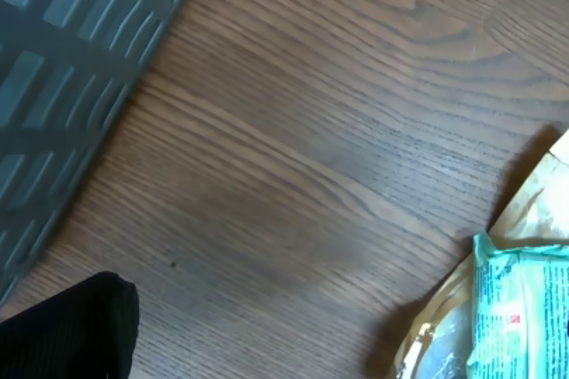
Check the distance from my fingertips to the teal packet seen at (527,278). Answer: 189 mm
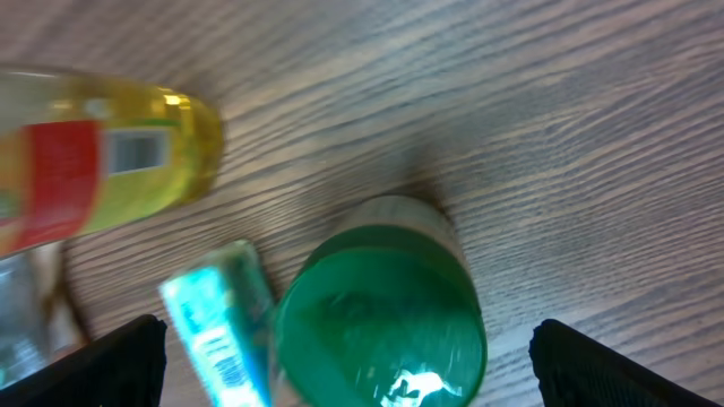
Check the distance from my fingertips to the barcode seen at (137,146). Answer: 109 mm
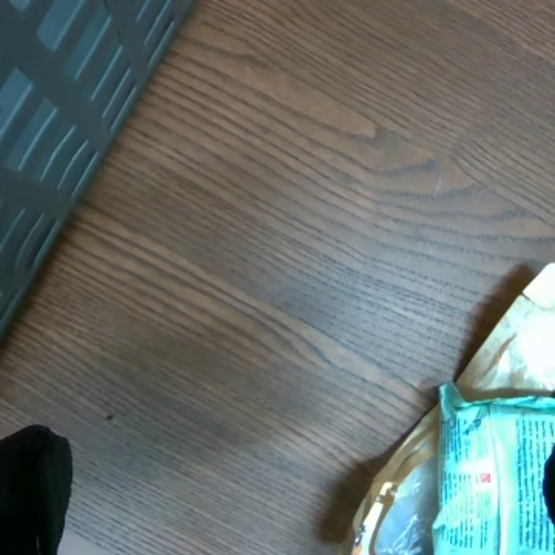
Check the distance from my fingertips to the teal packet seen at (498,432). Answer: 189 mm
